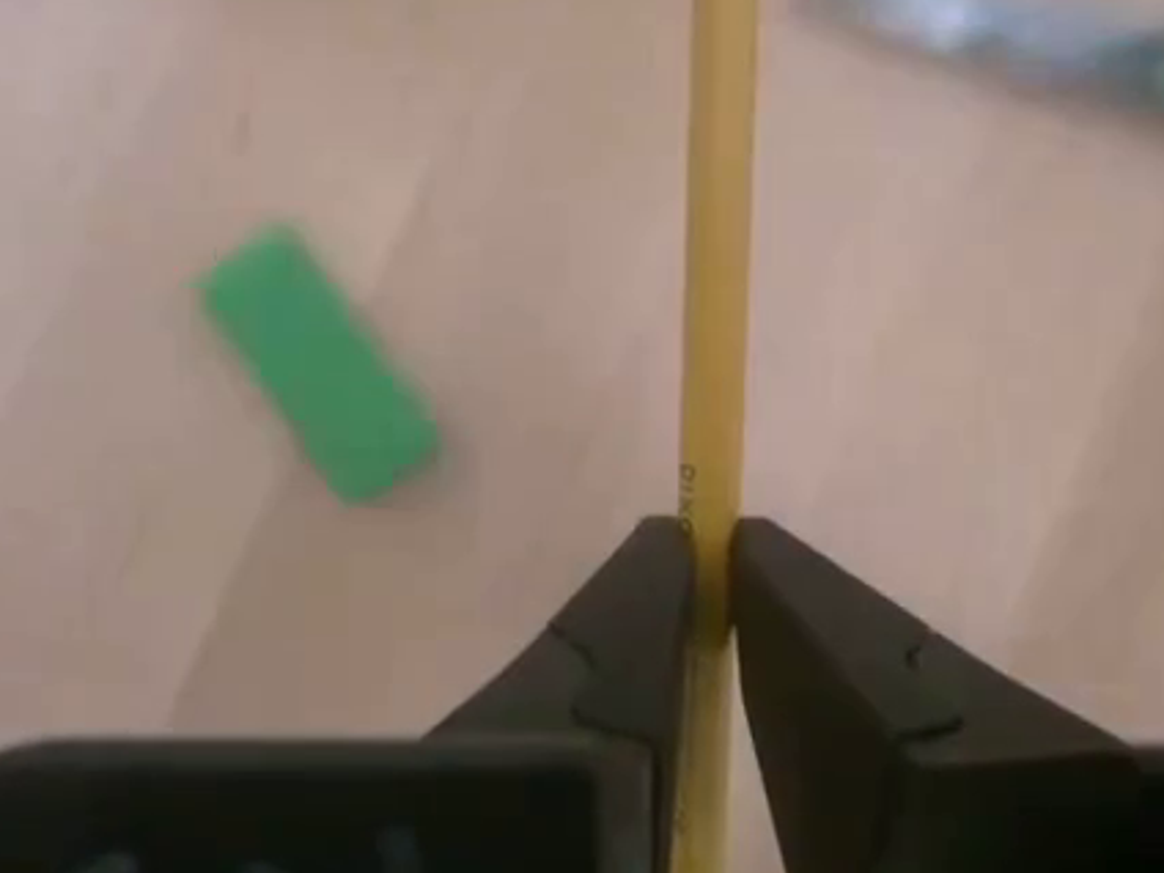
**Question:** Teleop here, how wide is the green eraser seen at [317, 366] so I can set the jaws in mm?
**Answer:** Probably around 22 millimetres.

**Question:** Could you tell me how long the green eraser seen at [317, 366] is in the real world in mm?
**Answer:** It's about 52 millimetres long.

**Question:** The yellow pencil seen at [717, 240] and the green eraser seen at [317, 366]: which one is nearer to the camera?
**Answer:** the yellow pencil

